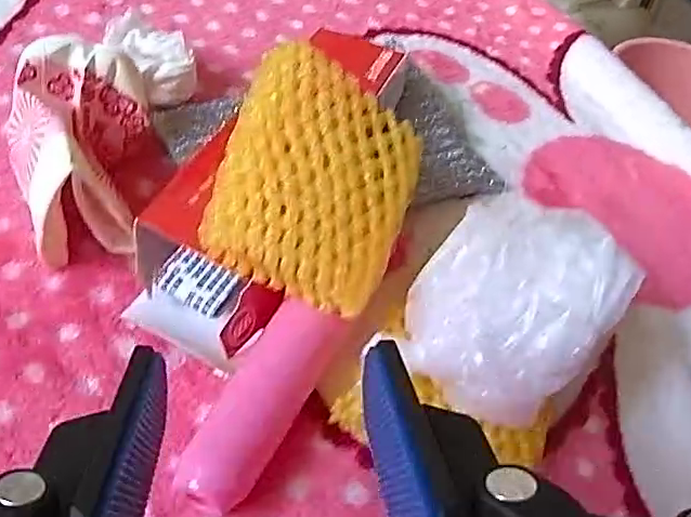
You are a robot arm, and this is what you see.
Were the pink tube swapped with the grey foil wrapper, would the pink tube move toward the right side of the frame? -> Yes
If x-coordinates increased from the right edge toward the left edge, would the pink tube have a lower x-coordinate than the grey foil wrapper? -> No
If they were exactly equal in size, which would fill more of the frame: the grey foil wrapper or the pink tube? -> The pink tube
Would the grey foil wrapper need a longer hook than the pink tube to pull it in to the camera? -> Yes
